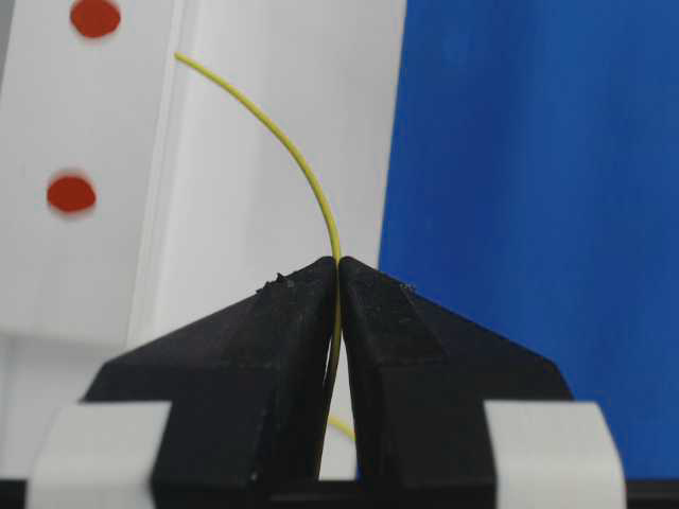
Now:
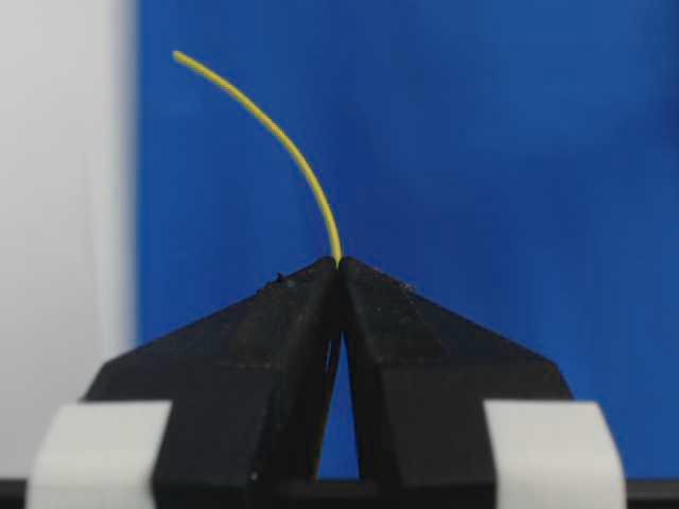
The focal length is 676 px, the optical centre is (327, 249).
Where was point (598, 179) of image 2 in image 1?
out of view
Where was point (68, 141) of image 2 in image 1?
[346, 91]
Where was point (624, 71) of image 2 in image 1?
out of view
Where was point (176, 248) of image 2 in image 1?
[427, 232]
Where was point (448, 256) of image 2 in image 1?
out of view
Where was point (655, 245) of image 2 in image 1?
out of view
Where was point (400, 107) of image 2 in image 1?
out of view
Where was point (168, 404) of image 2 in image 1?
on the gripper
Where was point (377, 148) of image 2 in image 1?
[662, 177]
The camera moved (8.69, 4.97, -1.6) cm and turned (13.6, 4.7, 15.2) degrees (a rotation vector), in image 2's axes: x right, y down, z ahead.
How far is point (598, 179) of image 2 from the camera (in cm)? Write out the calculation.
Match in image 1: out of view, so can't triangulate
Depth ≈ 30.3 cm
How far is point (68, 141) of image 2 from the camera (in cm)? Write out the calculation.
Match in image 1: (346, 91)
Lens distortion: small
Corrected for the turn = (346, 91) rotated by (-13.6, -4.7, -15.2) degrees = (271, 260)
Shift in x = 271 - 68 = 203 px
Pixels from centre = 271 - 327 = -56 px
Depth = (focal length · move right - pixels from centre · move ahead) / shift = (676 · 8.69 - (-56) · (-1.6)) / 203 = (5874.44 - 89.6) / 203 = 5784.84 / 203 = 28.5 cm
